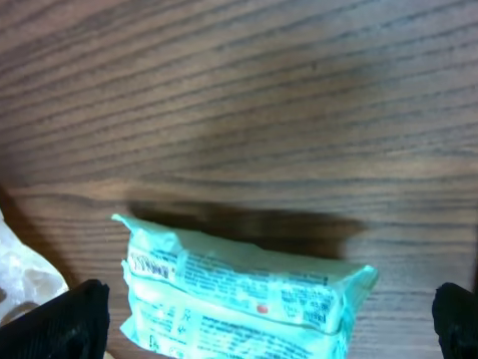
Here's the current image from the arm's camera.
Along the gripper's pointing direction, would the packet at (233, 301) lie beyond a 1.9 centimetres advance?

Yep.

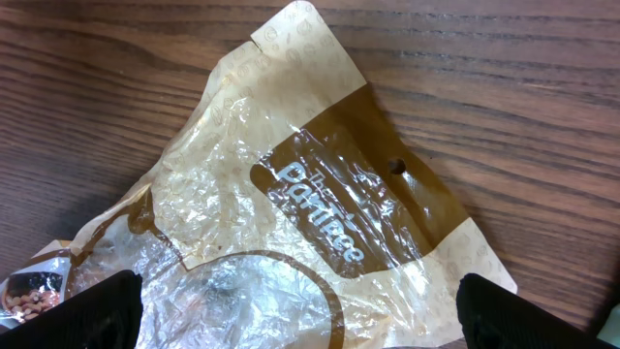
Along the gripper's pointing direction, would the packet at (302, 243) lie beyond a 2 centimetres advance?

Yep.

